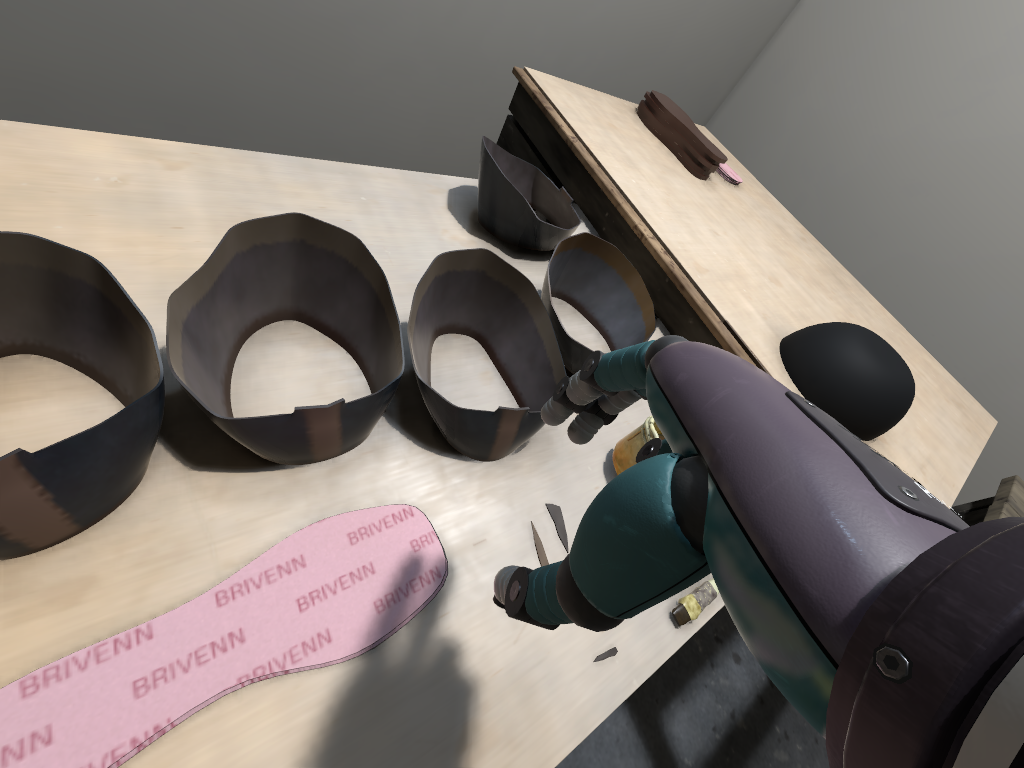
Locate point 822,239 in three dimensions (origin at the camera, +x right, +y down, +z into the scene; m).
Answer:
(1.130, -0.526, 1.473)

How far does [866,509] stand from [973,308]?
1766 mm

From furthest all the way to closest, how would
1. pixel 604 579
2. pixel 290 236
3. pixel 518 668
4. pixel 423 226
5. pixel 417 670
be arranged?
pixel 423 226 → pixel 290 236 → pixel 518 668 → pixel 417 670 → pixel 604 579

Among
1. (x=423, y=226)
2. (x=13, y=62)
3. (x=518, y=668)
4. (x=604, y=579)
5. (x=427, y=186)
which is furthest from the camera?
(x=13, y=62)

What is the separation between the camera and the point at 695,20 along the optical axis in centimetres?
129.4

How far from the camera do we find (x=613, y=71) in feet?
4.33

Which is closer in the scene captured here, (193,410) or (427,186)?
(193,410)

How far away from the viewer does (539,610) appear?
0.13 m

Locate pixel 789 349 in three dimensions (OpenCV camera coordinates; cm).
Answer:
(37.8, -4.7, 55.1)

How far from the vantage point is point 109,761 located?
0.19 meters

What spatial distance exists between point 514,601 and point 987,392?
5.877 ft

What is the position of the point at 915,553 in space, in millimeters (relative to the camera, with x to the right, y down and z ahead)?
(60, 25, 60)

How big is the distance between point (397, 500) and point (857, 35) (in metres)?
1.98

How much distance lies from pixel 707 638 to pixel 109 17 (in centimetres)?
182.4

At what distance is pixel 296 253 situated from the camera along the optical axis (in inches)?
12.94

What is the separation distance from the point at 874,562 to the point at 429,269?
33.9 centimetres

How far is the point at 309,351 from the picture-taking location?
35.5 cm

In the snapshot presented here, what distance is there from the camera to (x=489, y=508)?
345 millimetres

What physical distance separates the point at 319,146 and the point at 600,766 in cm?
158.2

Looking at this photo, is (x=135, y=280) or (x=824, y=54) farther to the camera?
(x=824, y=54)

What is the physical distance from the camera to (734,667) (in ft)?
3.23

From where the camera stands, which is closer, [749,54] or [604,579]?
[604,579]

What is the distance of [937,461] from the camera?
584 mm
